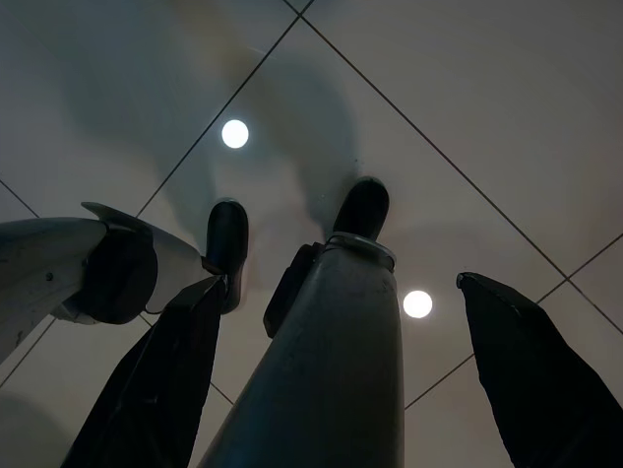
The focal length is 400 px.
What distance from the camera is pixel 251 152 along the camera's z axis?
65.0cm

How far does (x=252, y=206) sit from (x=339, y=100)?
0.225 metres

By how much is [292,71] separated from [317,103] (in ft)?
0.209

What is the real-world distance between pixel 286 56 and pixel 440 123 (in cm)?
26.1

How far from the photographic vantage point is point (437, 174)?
2.023 ft

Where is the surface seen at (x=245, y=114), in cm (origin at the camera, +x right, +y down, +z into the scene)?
(-10.8, -19.5, 63.9)

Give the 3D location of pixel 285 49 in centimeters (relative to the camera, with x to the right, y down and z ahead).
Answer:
(-4.1, -28.8, 61.0)

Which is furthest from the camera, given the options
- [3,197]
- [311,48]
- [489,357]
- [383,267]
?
[3,197]

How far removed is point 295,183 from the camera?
2.136ft

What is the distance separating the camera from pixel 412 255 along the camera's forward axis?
0.646 meters

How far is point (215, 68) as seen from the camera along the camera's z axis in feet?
2.068

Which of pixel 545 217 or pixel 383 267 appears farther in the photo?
pixel 545 217

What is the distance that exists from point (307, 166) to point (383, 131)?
13.2 centimetres

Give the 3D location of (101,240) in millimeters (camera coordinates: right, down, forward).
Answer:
(-156, 5, 290)

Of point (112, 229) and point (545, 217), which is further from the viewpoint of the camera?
point (545, 217)

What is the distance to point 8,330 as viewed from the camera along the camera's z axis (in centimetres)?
21.1

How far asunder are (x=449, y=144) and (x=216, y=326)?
0.570 m

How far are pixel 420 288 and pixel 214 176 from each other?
395 millimetres

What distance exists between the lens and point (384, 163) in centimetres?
62.4

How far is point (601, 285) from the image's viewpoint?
2.022 ft

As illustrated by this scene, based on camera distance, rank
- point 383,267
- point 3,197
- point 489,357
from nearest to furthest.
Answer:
point 489,357, point 383,267, point 3,197

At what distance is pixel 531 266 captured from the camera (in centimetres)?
62.4
